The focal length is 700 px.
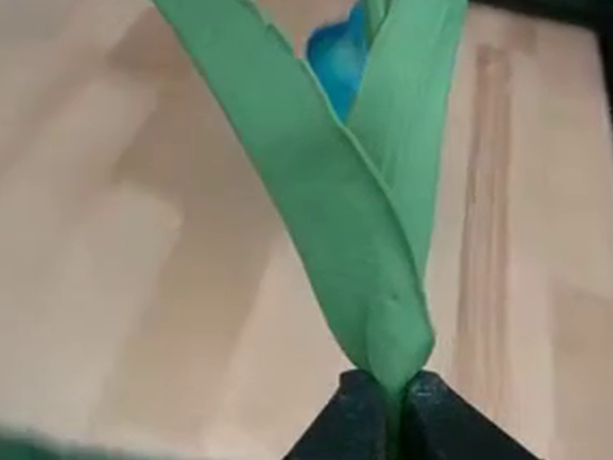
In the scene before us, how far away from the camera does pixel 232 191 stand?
37.7cm

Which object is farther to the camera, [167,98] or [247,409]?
[167,98]

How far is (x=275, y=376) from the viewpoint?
29.4cm

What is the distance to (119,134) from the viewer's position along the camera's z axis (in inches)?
15.66

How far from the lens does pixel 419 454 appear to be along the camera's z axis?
78 millimetres

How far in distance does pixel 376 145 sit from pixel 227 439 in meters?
0.191

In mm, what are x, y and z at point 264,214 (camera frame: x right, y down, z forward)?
(-22, -7, 366)

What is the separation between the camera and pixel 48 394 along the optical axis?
27.3 centimetres

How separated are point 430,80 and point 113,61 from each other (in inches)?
14.72

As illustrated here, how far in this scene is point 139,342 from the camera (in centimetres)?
29.8

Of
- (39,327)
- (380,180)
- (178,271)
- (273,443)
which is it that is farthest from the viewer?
(178,271)

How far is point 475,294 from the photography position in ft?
1.132

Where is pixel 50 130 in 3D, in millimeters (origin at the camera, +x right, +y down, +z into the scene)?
(-143, -55, 393)

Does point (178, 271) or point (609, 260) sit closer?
point (178, 271)

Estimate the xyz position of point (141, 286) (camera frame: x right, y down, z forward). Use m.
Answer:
(-0.076, 0.026, 0.320)

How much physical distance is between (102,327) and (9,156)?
0.129 m

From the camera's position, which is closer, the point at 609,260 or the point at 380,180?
the point at 380,180

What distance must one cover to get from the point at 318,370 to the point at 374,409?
0.217 meters

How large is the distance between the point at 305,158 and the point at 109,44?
1.295ft

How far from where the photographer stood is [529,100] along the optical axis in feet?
1.590

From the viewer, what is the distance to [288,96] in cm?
10.9

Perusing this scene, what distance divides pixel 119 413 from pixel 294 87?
20.1cm

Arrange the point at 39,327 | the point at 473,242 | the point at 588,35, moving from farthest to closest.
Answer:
1. the point at 588,35
2. the point at 473,242
3. the point at 39,327
